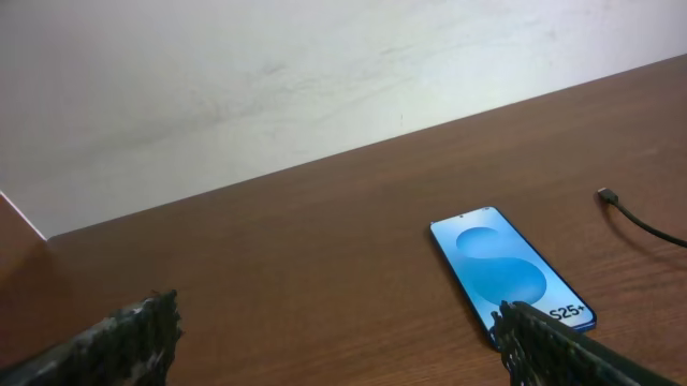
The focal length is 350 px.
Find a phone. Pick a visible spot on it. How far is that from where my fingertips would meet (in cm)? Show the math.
Where the fingertips would meet: pixel (340, 317), depth: about 9.5 cm
Phone: pixel (501, 269), depth: about 29.6 cm
Ahead = object depth - fingertip depth = 29.6 - 9.5 = 20.1 cm
Right of the fingertips: about 13.5 cm
Down from the fingertips: about 3.1 cm
Total distance = sqrt(ahead^2 + right^2 + down^2) = sqrt(20.1^2 + 13.5^2 + 3.1^2) = 24.4 cm
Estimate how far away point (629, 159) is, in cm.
38.9
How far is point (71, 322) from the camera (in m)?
0.405
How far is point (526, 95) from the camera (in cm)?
60.7
